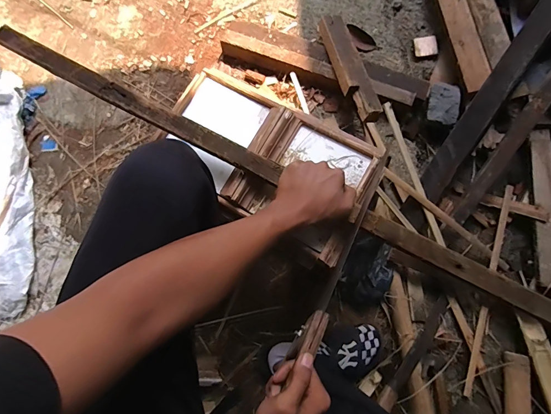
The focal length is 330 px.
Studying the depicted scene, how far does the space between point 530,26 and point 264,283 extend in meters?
0.838

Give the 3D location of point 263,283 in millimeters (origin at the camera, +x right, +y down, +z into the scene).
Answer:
(-29, 188, 822)

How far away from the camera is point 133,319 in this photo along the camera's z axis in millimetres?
282

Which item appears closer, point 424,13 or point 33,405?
point 33,405

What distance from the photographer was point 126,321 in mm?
276

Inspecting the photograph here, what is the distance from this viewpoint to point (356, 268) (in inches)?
29.63

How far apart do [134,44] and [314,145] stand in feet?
2.402

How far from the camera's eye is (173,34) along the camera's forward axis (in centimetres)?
98.1

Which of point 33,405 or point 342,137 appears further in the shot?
point 342,137

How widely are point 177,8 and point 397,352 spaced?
1.104 m

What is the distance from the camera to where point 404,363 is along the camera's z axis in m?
0.720

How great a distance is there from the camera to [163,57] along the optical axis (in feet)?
3.152

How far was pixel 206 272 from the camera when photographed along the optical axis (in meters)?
0.340

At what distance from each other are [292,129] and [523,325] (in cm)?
67.7

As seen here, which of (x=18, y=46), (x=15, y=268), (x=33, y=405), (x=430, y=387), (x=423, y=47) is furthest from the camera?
(x=423, y=47)

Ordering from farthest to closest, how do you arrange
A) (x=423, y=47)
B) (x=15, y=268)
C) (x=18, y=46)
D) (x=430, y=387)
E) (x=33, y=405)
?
1. (x=423, y=47)
2. (x=15, y=268)
3. (x=430, y=387)
4. (x=18, y=46)
5. (x=33, y=405)

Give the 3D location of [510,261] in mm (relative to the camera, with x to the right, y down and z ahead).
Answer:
(552, 128, 802)

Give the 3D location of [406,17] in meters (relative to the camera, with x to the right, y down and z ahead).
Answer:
(0.378, -0.548, 0.980)

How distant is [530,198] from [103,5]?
129.1cm

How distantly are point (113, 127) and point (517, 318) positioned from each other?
111.0 cm

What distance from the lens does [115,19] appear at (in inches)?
39.29

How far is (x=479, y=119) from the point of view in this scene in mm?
761

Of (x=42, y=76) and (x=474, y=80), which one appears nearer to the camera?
(x=474, y=80)
